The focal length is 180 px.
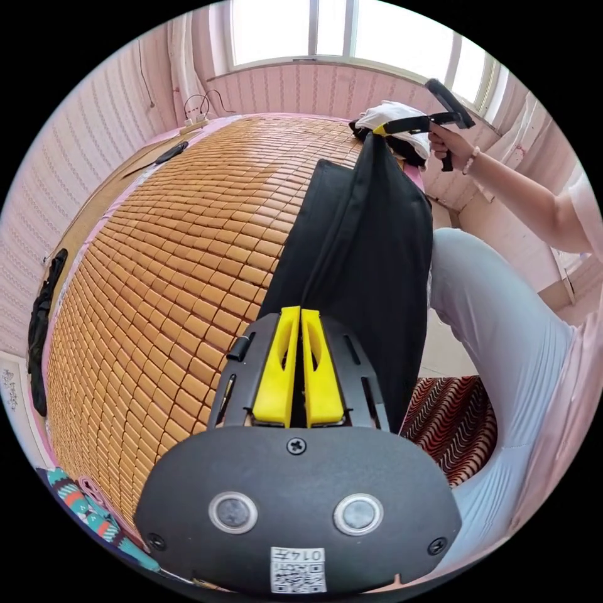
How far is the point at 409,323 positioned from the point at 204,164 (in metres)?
0.62

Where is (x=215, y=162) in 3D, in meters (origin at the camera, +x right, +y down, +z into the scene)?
(-0.245, -0.405, 0.356)

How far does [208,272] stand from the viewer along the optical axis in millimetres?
235

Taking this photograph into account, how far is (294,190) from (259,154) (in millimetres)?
224

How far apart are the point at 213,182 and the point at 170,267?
0.775 feet

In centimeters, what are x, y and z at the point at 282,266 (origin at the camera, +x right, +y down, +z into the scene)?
(-2.8, -5.5, 22.9)

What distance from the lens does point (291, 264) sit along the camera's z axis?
228mm

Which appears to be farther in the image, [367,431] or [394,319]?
[394,319]

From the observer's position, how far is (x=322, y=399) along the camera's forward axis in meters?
0.07

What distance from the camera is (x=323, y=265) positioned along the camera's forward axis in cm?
22.6

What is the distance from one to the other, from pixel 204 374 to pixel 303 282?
0.552 feet

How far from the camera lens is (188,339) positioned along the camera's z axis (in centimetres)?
20.3

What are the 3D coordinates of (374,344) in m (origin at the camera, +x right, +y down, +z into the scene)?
(0.082, 0.042, 0.194)

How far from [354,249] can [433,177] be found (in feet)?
5.01

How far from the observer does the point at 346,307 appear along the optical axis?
20.8cm

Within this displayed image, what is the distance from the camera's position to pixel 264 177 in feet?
1.03

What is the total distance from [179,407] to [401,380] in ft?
0.91

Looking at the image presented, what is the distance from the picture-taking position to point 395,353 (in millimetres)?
191

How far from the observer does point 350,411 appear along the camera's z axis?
0.199 ft

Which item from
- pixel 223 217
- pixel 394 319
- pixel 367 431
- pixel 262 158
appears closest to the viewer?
pixel 367 431

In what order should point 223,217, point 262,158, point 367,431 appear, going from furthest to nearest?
1. point 262,158
2. point 223,217
3. point 367,431

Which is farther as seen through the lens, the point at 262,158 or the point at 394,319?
the point at 262,158

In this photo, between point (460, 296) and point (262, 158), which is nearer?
point (460, 296)
